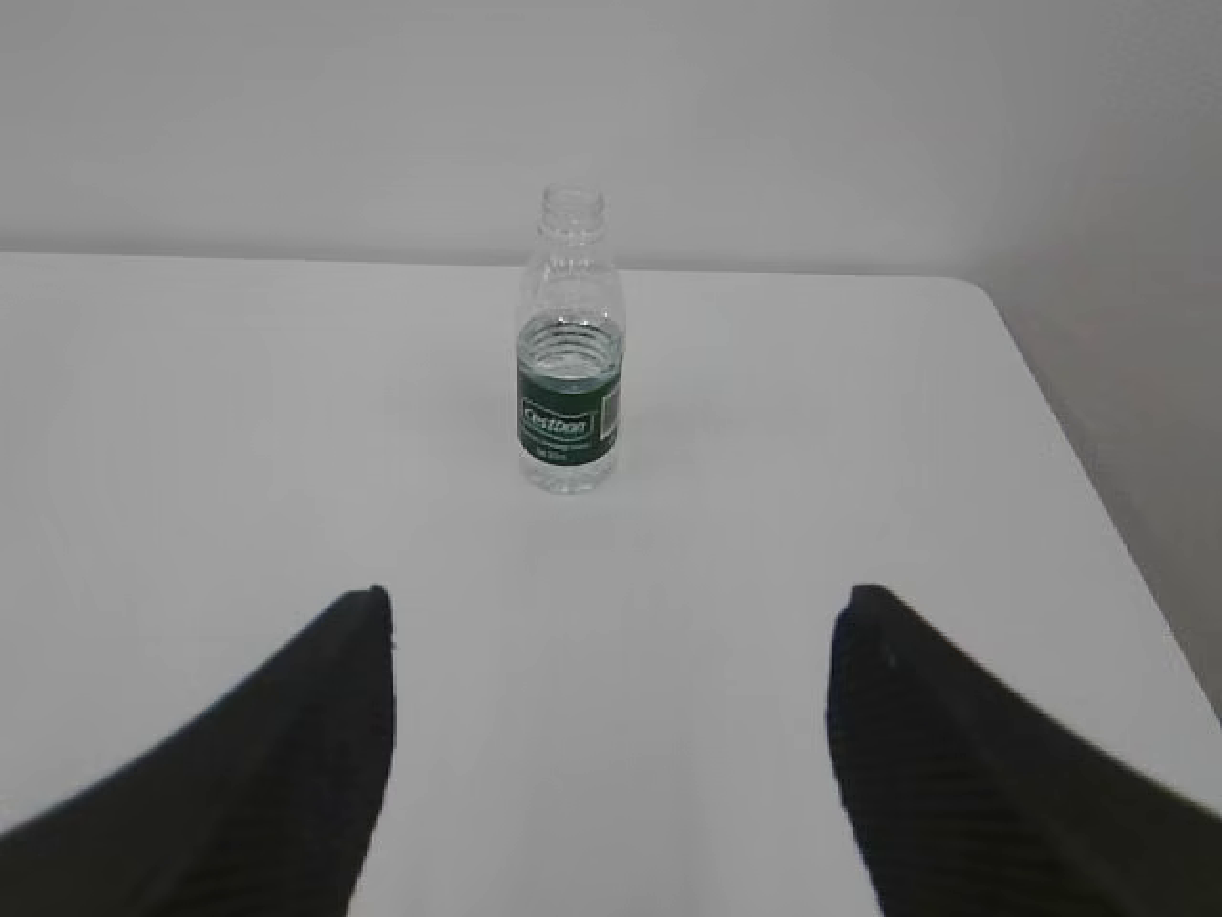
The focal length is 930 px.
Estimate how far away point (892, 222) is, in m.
0.732
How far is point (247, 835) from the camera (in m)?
0.075
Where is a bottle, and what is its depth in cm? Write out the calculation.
Pixel: (569, 342)
Edges: (516, 339), (625, 339)
Apparent span = 625 - 516 = 109 px
True span: about 5.7 cm
Depth = focal length * true span / apparent span = 930 * 5.7 / 109 = 48.6 cm
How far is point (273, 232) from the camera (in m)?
0.719
